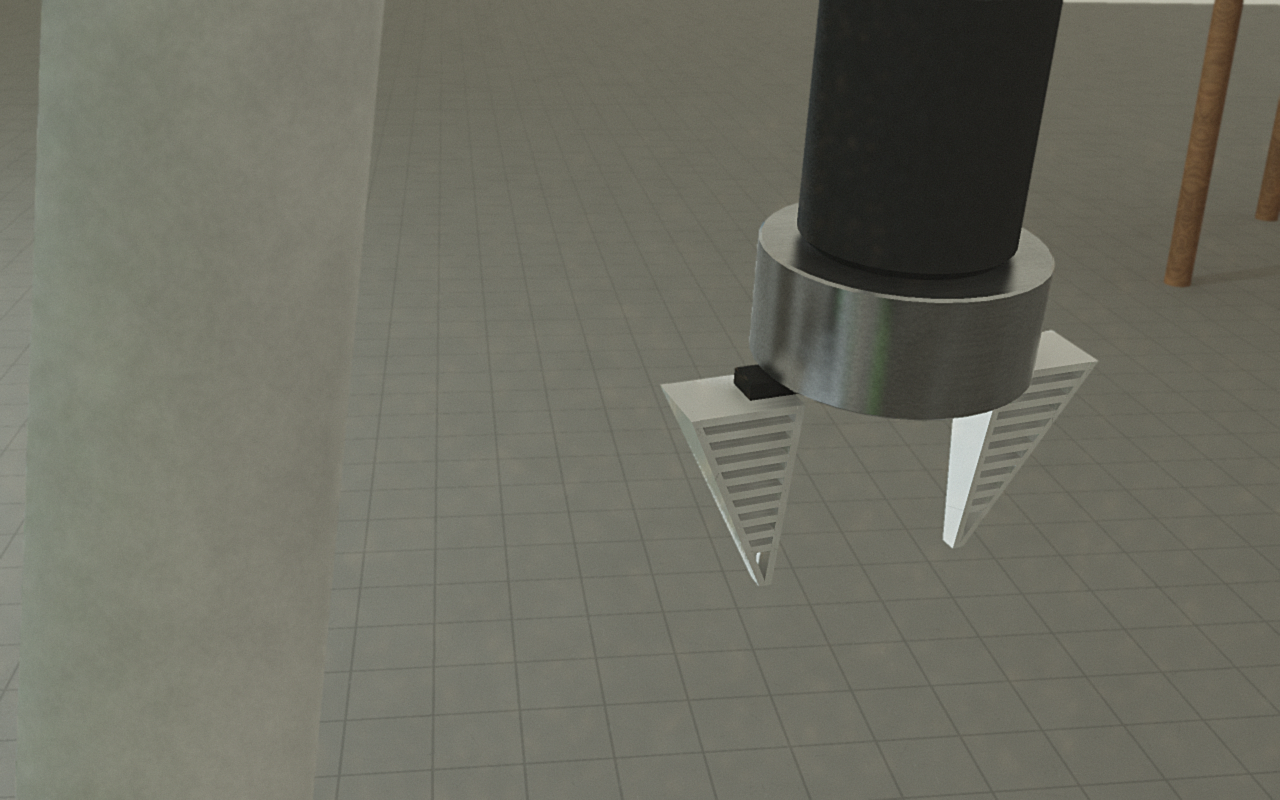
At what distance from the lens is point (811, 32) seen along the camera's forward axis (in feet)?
11.448

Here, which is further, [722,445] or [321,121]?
[722,445]

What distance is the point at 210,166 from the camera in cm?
17.1

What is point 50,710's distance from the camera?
0.623 ft

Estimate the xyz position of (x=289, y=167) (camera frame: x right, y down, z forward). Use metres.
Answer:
(-0.046, -0.031, 0.176)

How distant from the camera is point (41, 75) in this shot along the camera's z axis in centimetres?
17.5

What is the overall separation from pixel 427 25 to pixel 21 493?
2.696 meters

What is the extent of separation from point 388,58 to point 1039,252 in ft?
8.784

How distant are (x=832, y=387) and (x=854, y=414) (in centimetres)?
75.0

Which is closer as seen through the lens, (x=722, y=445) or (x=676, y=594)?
(x=722, y=445)

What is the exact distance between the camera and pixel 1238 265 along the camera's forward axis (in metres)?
1.549

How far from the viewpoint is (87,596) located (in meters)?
0.184

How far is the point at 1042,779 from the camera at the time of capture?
67.3 centimetres

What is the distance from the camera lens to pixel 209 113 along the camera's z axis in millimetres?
169

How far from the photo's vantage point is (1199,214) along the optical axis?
4.702 feet

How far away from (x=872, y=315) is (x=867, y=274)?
15mm

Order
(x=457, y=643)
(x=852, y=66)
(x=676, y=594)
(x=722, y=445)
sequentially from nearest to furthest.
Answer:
(x=852, y=66)
(x=722, y=445)
(x=457, y=643)
(x=676, y=594)

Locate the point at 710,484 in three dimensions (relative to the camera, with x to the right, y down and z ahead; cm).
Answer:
(2.1, 2.5, 40.3)

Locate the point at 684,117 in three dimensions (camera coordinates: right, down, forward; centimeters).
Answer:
(7.7, -49.1, 232.7)

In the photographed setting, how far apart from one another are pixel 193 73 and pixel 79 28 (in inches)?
0.62

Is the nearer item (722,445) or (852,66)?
(852,66)

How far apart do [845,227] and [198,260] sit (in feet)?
0.720

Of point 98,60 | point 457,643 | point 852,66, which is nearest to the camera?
point 98,60
